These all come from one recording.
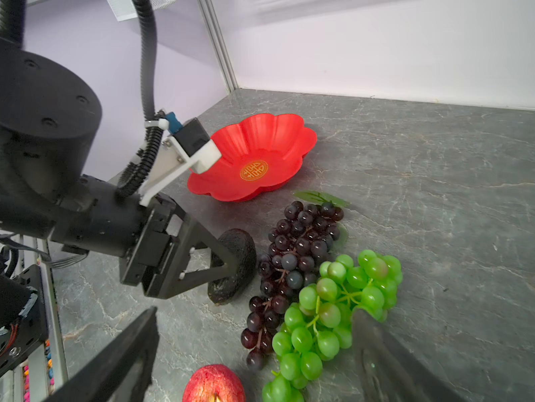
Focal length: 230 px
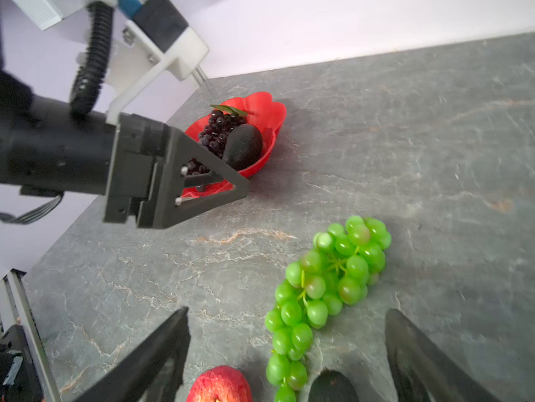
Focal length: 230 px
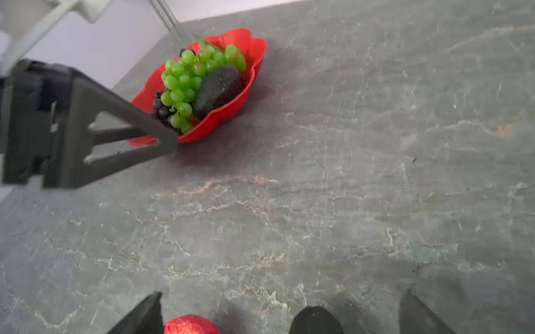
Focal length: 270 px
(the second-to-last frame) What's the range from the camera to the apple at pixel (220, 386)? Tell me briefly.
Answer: 195 millimeters or so.
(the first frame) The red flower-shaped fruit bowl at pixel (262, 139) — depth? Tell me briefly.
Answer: The depth is 500 millimeters.
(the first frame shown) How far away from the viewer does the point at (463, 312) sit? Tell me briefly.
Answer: Somewhere near 230 millimeters.
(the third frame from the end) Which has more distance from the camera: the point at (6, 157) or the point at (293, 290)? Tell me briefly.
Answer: The point at (293, 290) is more distant.
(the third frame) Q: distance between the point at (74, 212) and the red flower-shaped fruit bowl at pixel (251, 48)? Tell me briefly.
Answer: 374 millimeters
